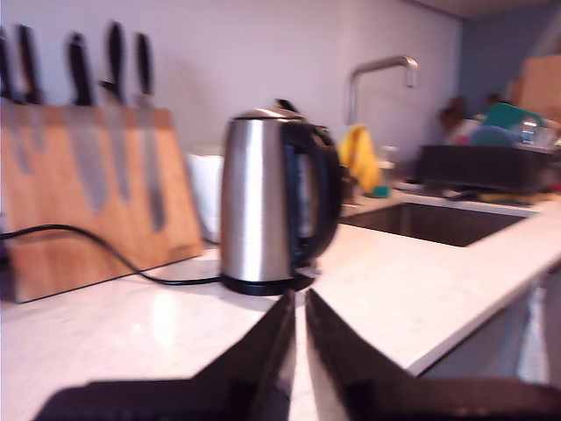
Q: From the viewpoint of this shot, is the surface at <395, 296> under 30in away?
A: yes
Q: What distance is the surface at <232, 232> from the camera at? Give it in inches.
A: 21.3in
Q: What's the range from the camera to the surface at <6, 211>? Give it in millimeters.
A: 516mm
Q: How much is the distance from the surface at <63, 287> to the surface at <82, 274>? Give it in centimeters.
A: 3.1cm
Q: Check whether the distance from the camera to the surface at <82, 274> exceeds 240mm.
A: yes
